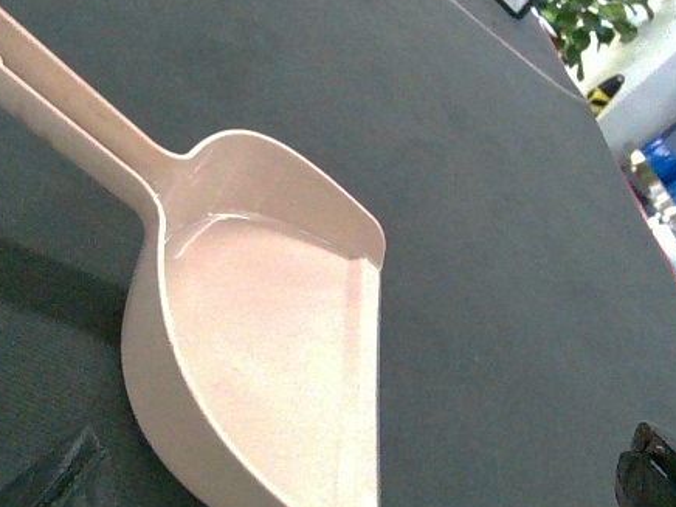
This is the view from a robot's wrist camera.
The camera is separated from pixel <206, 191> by 336 millimeters.
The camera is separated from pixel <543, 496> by 414 millimeters.
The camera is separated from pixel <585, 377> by 575 millimeters.
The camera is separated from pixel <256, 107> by 504 millimeters.
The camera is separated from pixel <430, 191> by 619 millimeters.
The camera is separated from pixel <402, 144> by 648 millimeters.
